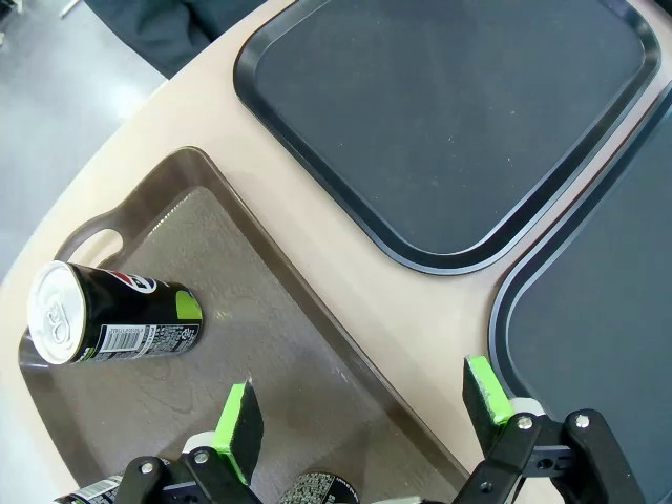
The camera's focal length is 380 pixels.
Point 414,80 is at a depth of 25.6 centimetres.
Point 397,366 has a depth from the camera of 23.4 centimetres.
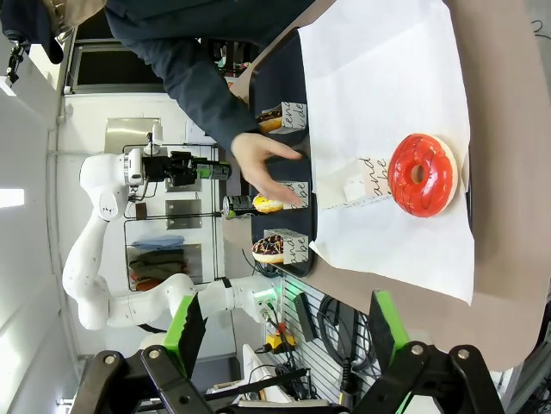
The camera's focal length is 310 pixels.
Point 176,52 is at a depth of 62.4 centimetres.
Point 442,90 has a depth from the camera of 28.9 centimetres.
